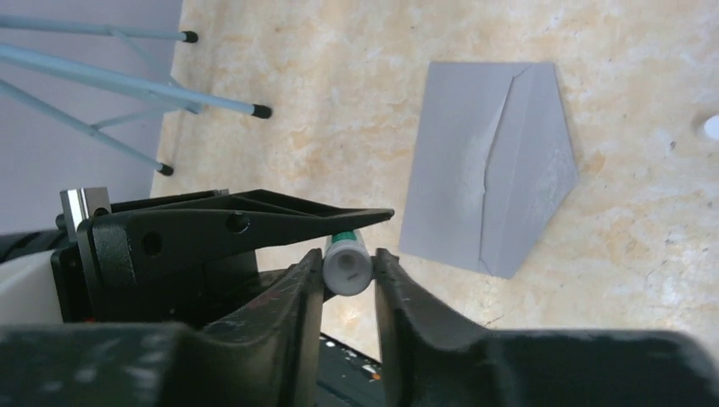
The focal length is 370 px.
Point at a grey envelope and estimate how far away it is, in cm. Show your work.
Position in the image: (493, 180)
Endpoints: (477, 271), (512, 63)
Size in the image = √((512 − 477)² + (271 − 63)²) = 211 px
True size ≈ 21.9 cm
Depth = focal length × true size ÷ size in the image = 370 × 21.9 ÷ 211 = 38.4 cm
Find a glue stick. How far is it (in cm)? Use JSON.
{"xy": [348, 260], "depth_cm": 14.0}
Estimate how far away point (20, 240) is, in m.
0.16
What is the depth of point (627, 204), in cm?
32.7
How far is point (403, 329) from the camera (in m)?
0.07
